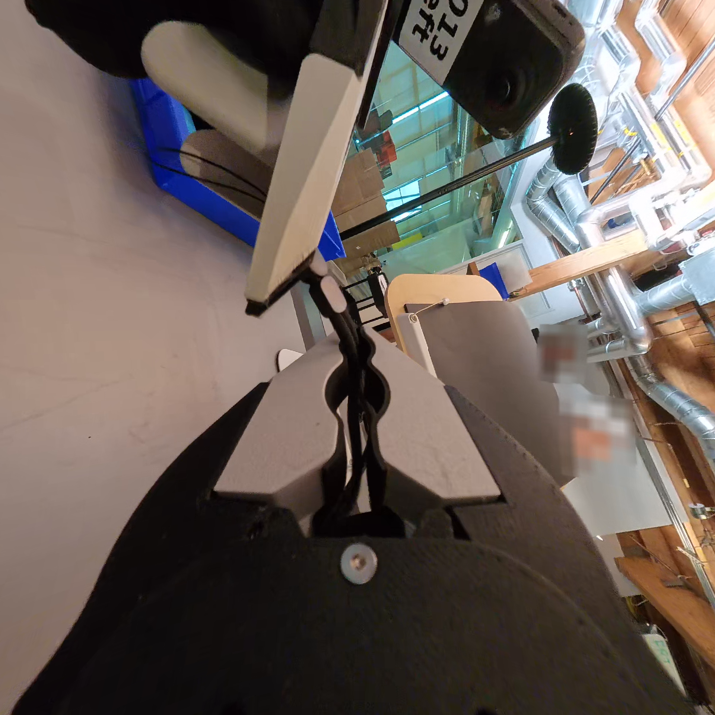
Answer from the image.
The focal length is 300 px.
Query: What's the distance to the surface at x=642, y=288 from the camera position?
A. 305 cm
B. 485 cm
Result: A.
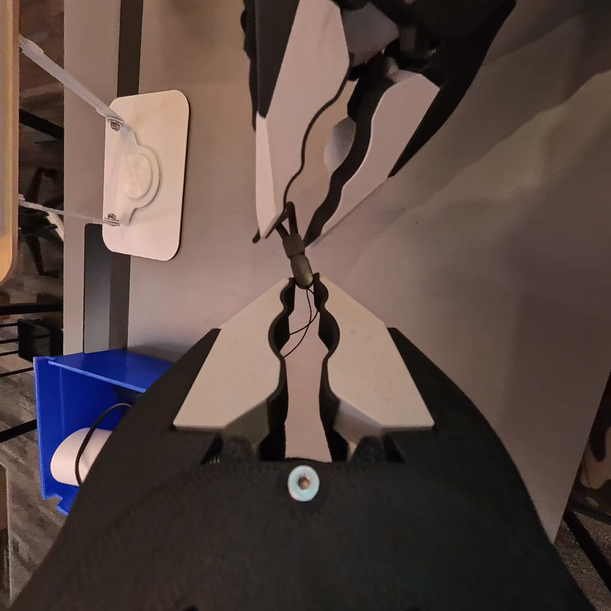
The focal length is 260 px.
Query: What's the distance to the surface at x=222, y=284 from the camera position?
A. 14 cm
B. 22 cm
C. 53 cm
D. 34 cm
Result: D.
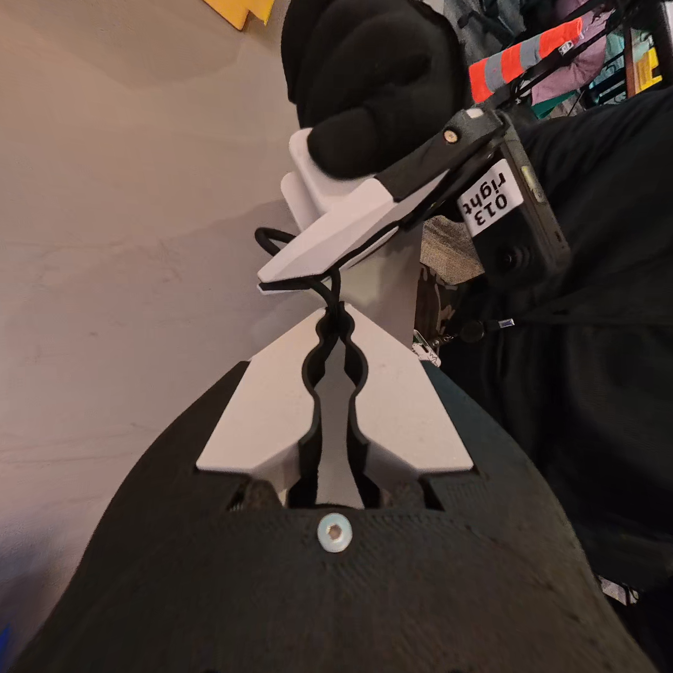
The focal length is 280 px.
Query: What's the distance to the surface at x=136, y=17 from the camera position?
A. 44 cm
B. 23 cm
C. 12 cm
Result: B.
